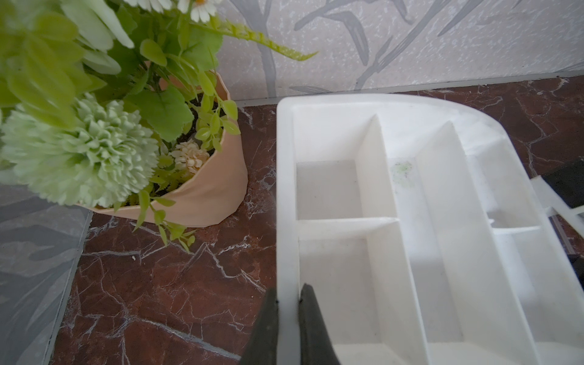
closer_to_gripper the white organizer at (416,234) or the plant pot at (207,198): the white organizer
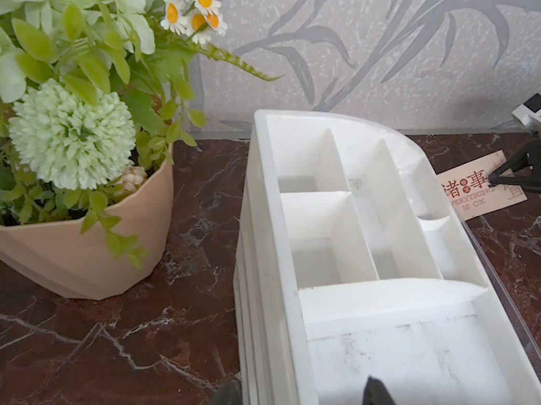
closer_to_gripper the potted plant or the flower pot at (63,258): the potted plant
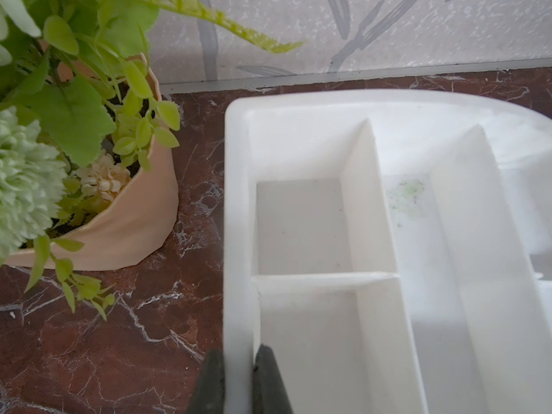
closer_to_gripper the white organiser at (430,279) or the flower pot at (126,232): the white organiser
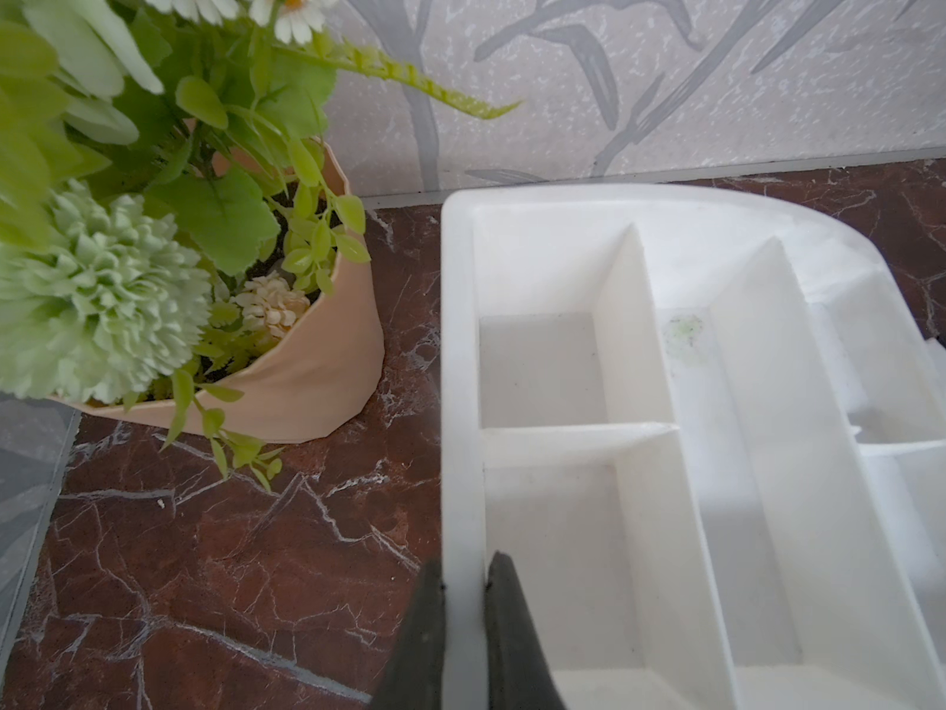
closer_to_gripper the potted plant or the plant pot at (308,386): the potted plant
